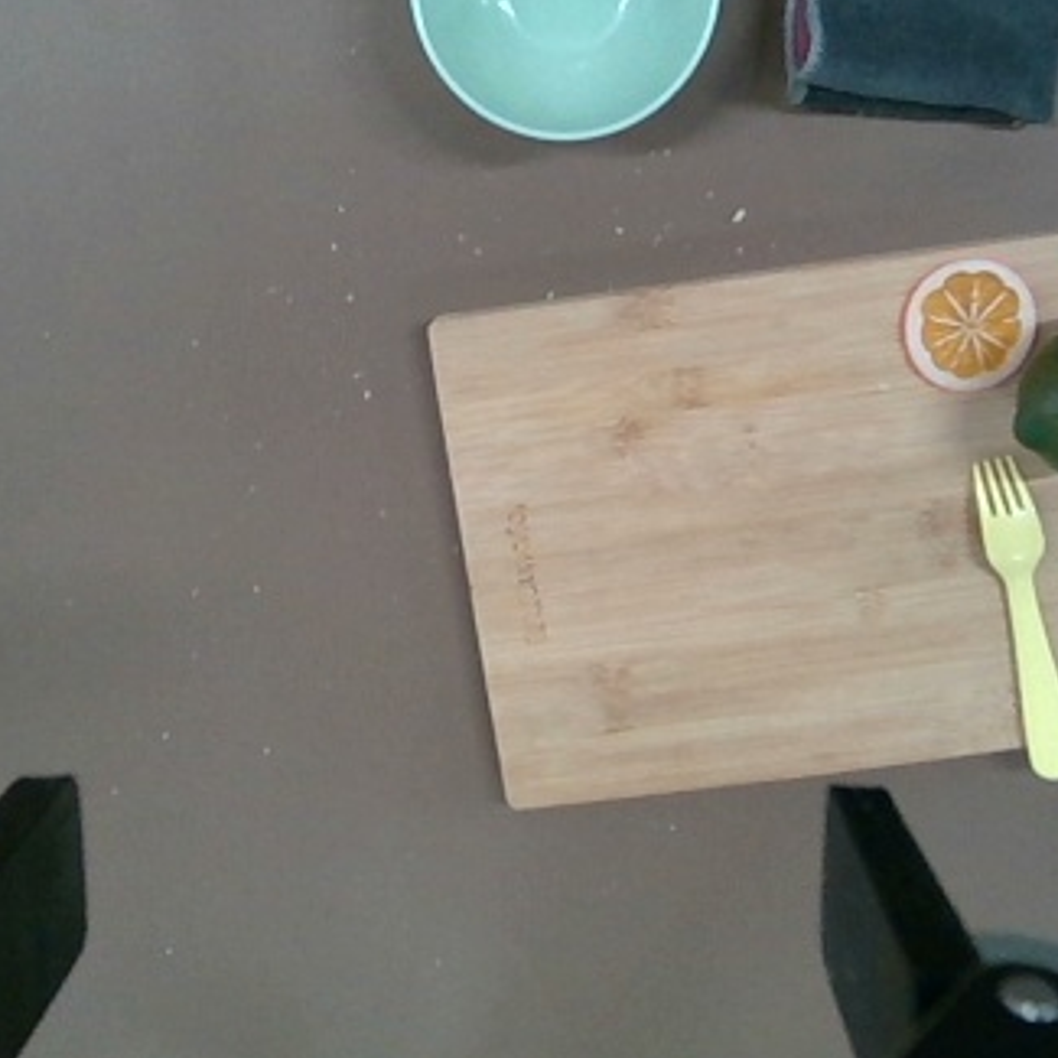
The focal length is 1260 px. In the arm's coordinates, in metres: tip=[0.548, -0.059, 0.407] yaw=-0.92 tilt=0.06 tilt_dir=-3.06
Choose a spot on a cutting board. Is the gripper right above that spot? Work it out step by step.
Cutting board: pixel (730, 587)
Where the gripper would land: (545, 341)
Offset right in the image ≈ 0.082 m
Offset up in the image ≈ -0.114 m
Image right, in the arm's axes = (cos(yaw), sin(yaw)) = (cos(-0.92), sin(-0.92)) = (0.606, -0.796)
Image up, in the arm's axes = (-sin(yaw), cos(yaw)) = (0.796, 0.606)
Move = offset right × image right + offset up × image up = 0.082 × (0.606, -0.796) + (-0.114) × (0.796, 0.606) = (-0.041, -0.134) m
Goal = tip + move = (0.548, -0.059) + (-0.041, -0.134) = (0.507, -0.193) m
Length of the move = √((-0.041)² + (-0.134)²) = 0.140 m
Lined up (within 0.02 m)? 0.140 ≥ 0.02, so no
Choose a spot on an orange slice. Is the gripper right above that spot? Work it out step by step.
Orange slice: pixel (971, 320)
Where the gripper would land: (545, 341)
Offset right in the image ≈ 0.183 m
Offset up in the image ≈ 0.009 m
Image right, in the arm's axes = (cos(yaw), sin(yaw)) = (cos(-0.92), sin(-0.92)) = (0.606, -0.796)
Image up, in the arm's axes = (-sin(yaw), cos(yaw)) = (0.796, 0.606)
Move = offset right × image right + offset up × image up = 0.183 × (0.606, -0.796) + 0.009 × (0.796, 0.606) = (0.118, -0.140) m
Goal = tip + move = (0.548, -0.059) + (0.118, -0.140) = (0.666, -0.199) m
Length of the move = √(0.118² + (-0.140)²) = 0.183 m
Lined up (within 0.02 m)? 0.183 ≥ 0.02, so no
